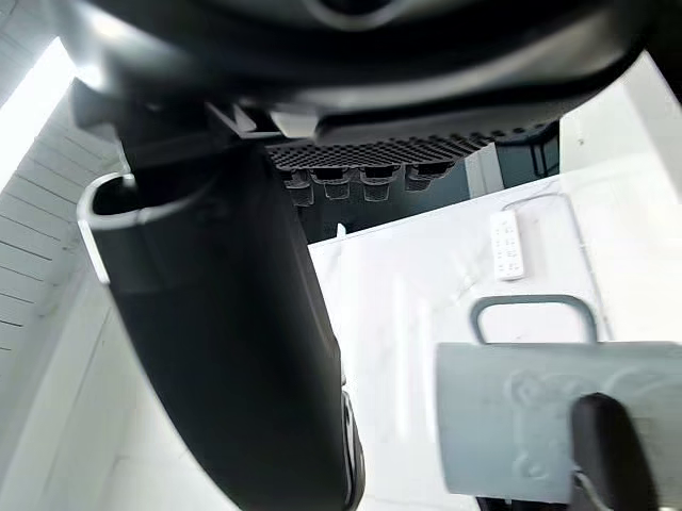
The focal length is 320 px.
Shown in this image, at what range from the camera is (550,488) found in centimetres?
13.9

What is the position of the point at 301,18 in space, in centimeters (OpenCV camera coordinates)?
(-0.5, -2.8, 3.8)

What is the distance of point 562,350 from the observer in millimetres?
156

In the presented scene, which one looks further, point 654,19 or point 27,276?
point 27,276

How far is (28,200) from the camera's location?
1345 mm

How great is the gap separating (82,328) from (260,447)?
1956 millimetres

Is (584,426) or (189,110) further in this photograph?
(584,426)

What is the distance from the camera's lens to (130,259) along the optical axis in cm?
5.1

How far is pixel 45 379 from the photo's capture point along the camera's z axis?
131.4cm

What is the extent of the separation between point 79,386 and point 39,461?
0.328m

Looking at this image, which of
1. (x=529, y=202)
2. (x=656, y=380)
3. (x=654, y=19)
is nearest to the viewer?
(x=654, y=19)

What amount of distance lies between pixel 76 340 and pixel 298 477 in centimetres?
191.9

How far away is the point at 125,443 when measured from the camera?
1.244 metres

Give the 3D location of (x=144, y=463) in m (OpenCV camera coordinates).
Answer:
(-0.730, 0.741, 1.161)

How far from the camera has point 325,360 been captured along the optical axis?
0.243ft

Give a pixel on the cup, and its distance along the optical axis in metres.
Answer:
(532, 416), 0.149 metres

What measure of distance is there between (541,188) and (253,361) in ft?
3.932

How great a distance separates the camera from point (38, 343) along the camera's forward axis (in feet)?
4.509
